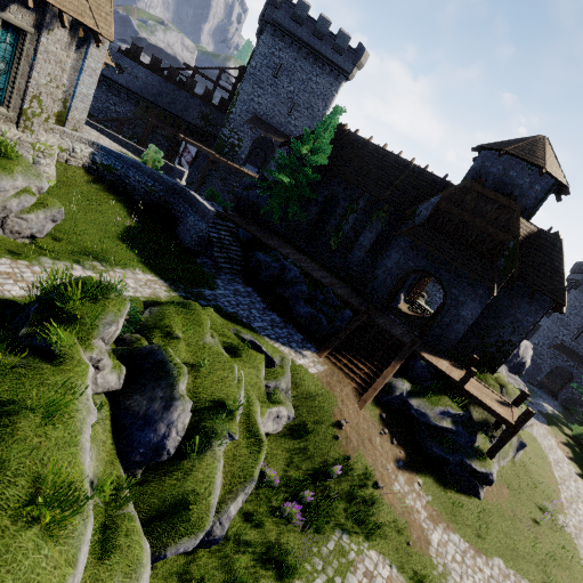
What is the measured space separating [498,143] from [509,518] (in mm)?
21733

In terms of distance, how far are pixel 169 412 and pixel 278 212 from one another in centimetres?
1880

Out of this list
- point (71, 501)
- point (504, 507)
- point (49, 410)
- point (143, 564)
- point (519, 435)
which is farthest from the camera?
point (519, 435)

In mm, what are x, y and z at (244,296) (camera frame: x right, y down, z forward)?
(-2538, 224, 19745)

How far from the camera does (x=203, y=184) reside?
42.2 m

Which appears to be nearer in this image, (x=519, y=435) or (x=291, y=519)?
(x=291, y=519)

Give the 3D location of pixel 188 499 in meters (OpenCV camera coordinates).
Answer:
(-2.51, 5.05, 8.89)

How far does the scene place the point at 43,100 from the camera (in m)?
17.4

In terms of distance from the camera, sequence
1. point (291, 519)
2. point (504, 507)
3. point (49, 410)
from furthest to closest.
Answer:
1. point (504, 507)
2. point (291, 519)
3. point (49, 410)

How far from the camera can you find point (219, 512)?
9527 millimetres

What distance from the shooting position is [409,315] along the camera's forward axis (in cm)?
3056

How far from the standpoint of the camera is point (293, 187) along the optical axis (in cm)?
2598

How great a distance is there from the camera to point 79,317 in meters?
8.78

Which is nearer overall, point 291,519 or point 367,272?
point 291,519

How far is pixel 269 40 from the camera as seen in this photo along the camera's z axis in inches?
1503

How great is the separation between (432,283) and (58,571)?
59.1 metres

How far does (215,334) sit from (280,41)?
36812 mm

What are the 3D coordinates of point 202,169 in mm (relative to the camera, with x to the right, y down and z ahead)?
(-10112, -13894, 41498)

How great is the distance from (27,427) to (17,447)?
1.22ft

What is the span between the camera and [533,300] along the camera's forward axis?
21563mm

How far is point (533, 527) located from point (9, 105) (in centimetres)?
3206

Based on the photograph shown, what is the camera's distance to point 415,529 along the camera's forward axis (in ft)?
45.6
